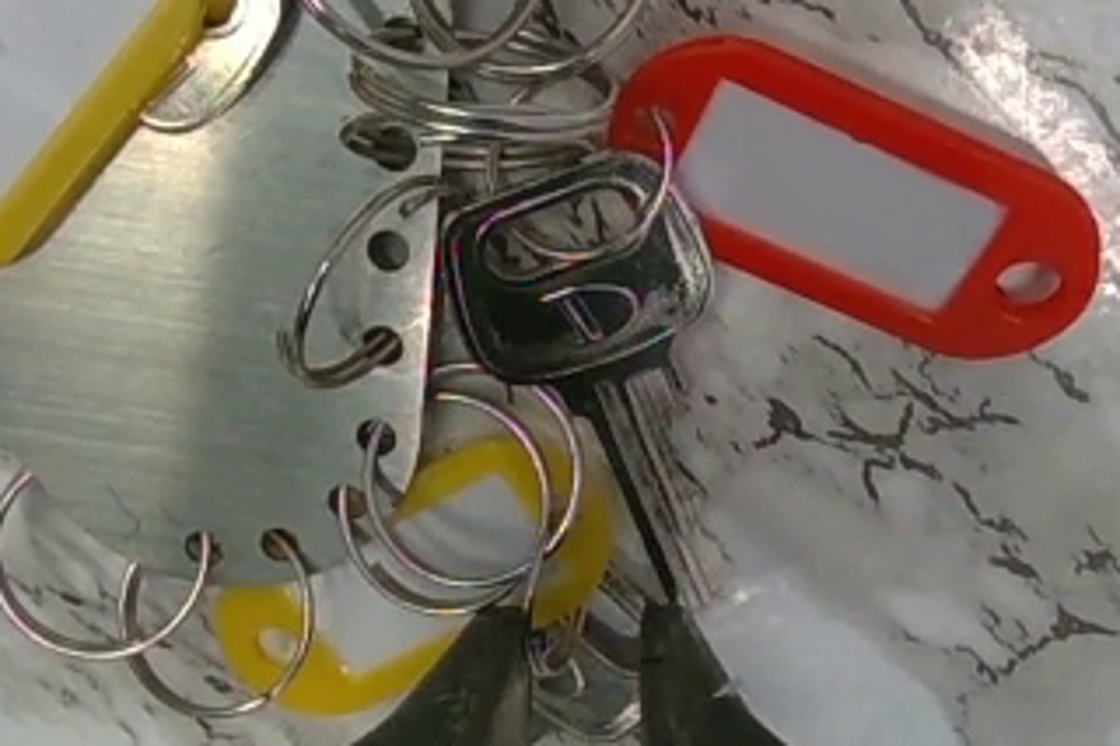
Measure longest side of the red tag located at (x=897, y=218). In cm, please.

4.9

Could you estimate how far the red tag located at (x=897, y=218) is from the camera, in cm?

13.3

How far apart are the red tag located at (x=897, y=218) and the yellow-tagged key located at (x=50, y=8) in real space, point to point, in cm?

8.0

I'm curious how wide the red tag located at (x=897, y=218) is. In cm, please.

2.1

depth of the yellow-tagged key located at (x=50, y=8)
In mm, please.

122

